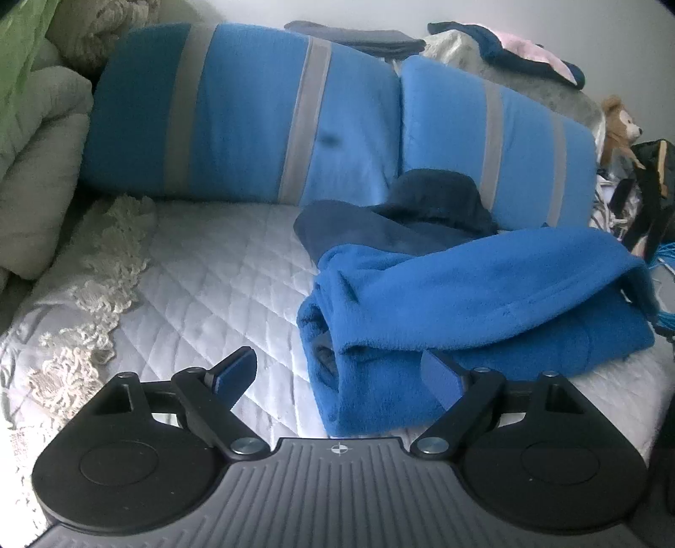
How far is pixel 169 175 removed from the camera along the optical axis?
0.416 m

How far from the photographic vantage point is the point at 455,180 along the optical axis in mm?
480

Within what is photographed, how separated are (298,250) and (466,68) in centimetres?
61.5

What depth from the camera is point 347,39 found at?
0.519 meters

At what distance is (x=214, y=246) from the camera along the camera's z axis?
0.391 m

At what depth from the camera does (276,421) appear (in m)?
0.222

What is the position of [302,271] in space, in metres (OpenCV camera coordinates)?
(-0.045, -0.012, 0.376)

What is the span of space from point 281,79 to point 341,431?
48.8 centimetres

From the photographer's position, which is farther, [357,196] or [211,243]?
[357,196]

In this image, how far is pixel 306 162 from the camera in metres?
0.480

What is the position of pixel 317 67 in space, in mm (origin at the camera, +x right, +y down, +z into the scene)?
(-36, -356, 436)

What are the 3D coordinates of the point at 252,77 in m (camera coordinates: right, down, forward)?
(-0.136, -0.319, 0.404)

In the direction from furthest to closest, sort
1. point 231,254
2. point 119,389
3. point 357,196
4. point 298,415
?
point 357,196 → point 231,254 → point 298,415 → point 119,389

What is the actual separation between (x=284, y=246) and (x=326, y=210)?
0.248 feet

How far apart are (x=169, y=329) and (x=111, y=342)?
0.201 ft

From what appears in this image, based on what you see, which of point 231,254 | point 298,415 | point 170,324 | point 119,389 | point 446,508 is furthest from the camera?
point 231,254

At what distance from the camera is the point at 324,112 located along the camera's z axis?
0.459 metres

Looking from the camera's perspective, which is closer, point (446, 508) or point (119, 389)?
point (446, 508)

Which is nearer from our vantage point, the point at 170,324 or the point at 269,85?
the point at 170,324

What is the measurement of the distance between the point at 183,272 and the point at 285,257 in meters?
0.130

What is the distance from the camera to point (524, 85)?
60.5cm

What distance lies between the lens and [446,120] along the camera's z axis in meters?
0.521

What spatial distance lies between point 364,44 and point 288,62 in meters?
0.230
